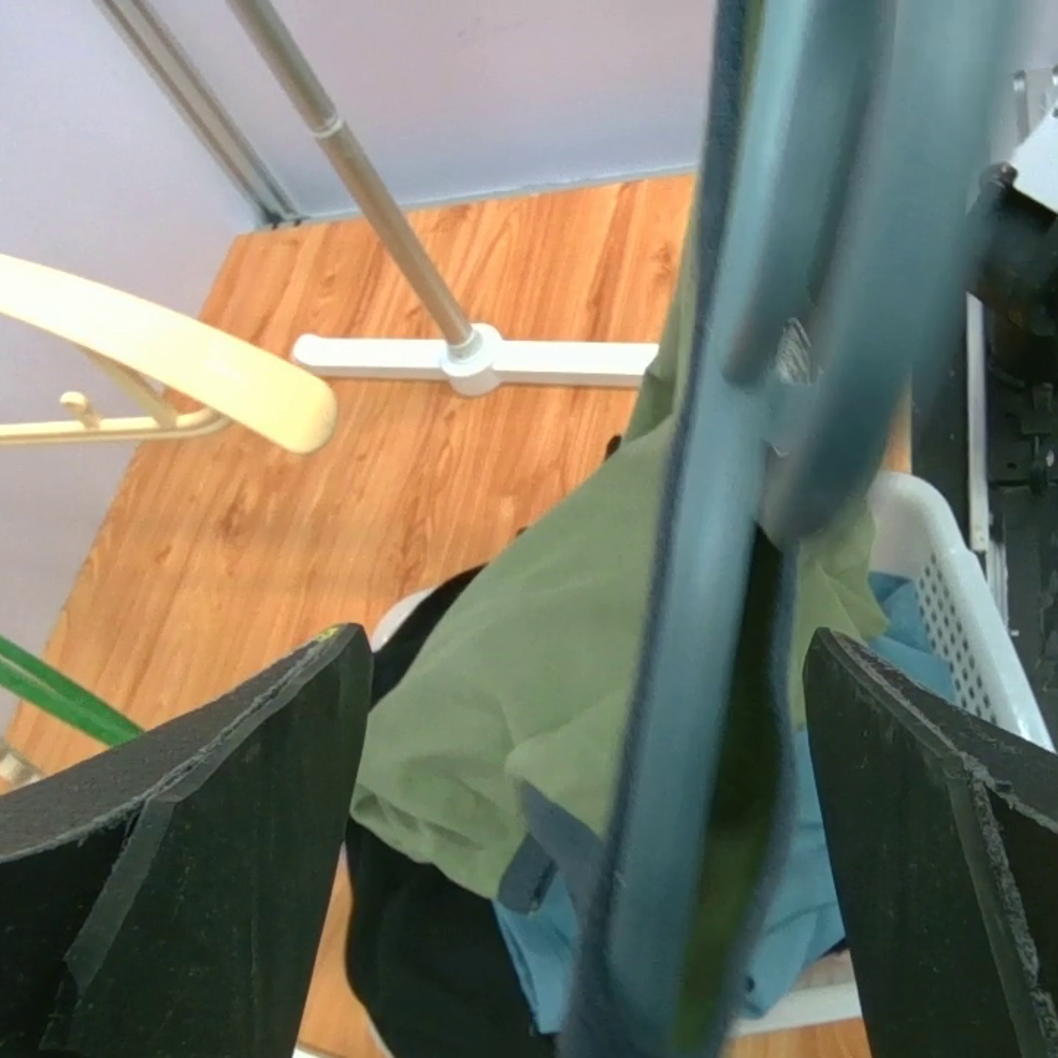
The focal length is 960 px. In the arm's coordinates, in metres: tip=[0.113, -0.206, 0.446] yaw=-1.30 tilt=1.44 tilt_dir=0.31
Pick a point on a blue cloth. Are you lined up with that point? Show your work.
Blue cloth: at (803, 935)
Spot straight below the gripper: (853, 993)
Gap right in the picture ~ -0.012 m
Gap up in the picture ~ 0.015 m
Picture right, in the arm's axes = (cos(yaw), sin(yaw)) = (cos(-1.30), sin(-1.30)) = (0.267, -0.964)
Picture up, in the arm's axes = (-sin(yaw), cos(yaw)) = (0.964, 0.267)
Move = gap right * picture right + gap up * picture up = -0.012 * (0.267, -0.964) + 0.015 * (0.964, 0.267) = (0.011, 0.016) m
New position = tip + move = (0.113, -0.206) + (0.011, 0.016) = (0.124, -0.190) m
Distance to move = sqrt(0.011**2 + 0.016**2) = 0.019 m
Lined up (within 0.02 m)? 0.019 < 0.02, so yes
